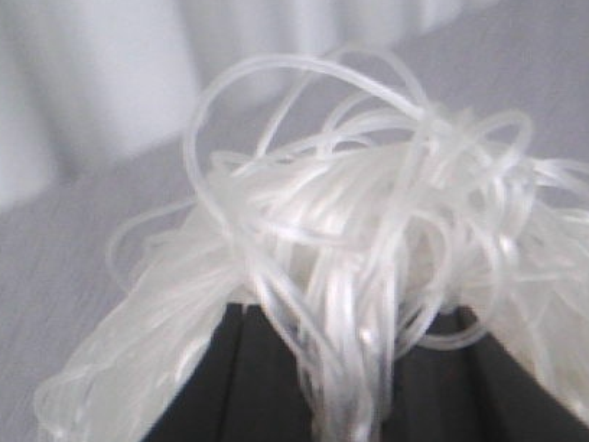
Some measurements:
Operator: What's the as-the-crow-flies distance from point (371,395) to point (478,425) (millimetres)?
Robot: 18 millimetres
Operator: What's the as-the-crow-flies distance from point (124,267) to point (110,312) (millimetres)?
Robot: 36 millimetres
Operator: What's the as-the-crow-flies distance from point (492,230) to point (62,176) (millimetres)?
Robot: 509 millimetres
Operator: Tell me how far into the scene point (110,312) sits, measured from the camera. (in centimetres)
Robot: 46.3 centimetres
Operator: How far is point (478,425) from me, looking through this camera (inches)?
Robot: 3.5 inches
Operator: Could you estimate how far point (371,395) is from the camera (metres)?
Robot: 0.103 metres
